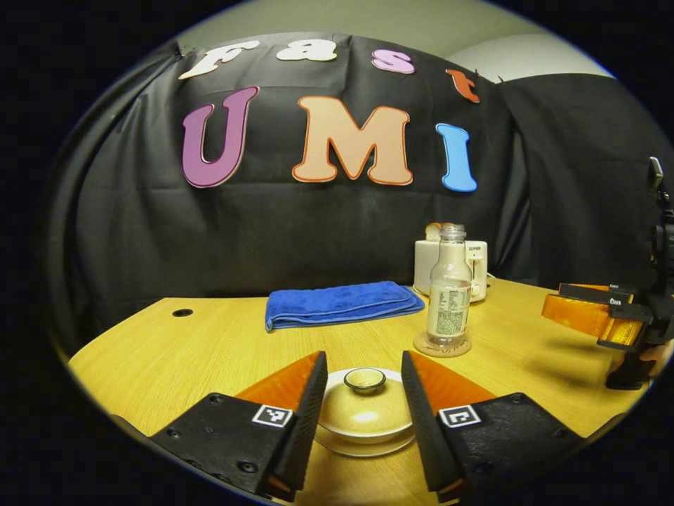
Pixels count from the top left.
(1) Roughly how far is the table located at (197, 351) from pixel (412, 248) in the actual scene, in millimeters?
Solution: 603 mm
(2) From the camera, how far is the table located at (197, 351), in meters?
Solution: 0.269 m
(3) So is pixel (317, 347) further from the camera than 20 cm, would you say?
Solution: Yes
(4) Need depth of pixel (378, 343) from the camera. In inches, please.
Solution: 12.5 in
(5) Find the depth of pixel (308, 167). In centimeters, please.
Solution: 54.7 cm
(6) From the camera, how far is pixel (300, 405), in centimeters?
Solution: 7.5 cm
